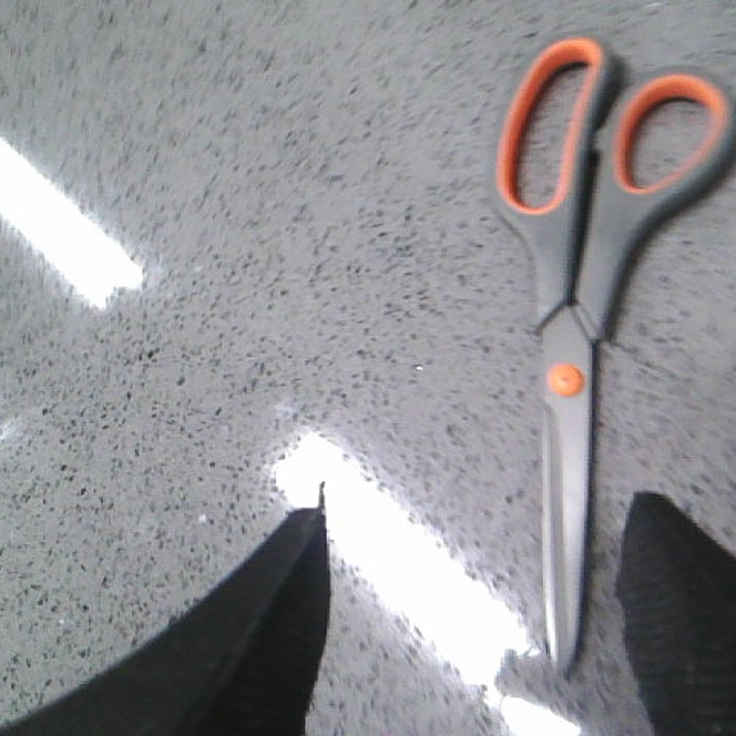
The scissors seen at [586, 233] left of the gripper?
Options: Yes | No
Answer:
No
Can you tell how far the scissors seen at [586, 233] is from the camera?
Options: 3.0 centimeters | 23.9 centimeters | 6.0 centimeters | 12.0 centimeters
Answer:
23.9 centimeters
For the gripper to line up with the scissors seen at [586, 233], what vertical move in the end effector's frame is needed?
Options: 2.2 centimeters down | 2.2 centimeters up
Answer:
2.2 centimeters up
